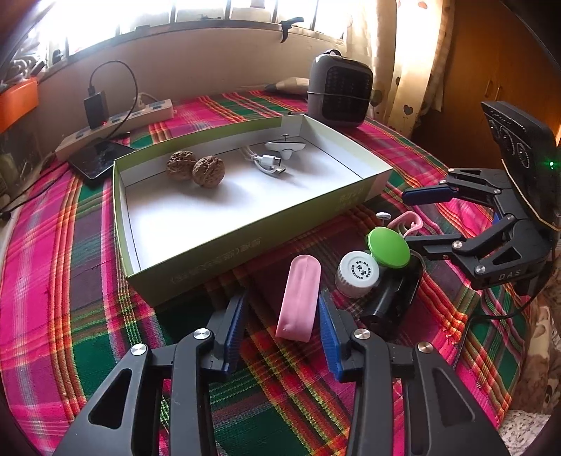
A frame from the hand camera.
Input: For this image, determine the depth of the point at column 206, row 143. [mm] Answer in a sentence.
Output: The camera is 209 millimeters from the point at column 206, row 143.
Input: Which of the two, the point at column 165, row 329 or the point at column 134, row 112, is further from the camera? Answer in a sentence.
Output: The point at column 134, row 112 is more distant.
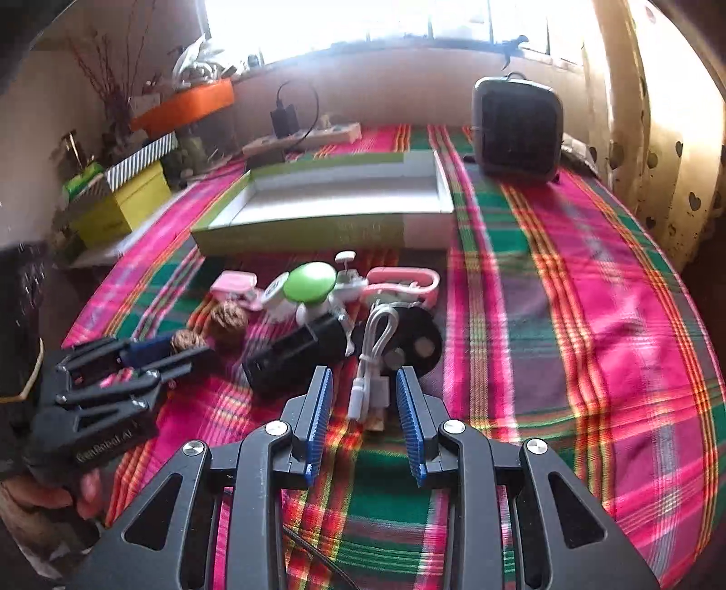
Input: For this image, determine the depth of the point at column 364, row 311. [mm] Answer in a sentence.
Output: The camera is 182 millimeters from the point at column 364, row 311.
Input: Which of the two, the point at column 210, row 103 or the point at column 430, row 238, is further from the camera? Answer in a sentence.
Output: The point at column 210, row 103 is more distant.
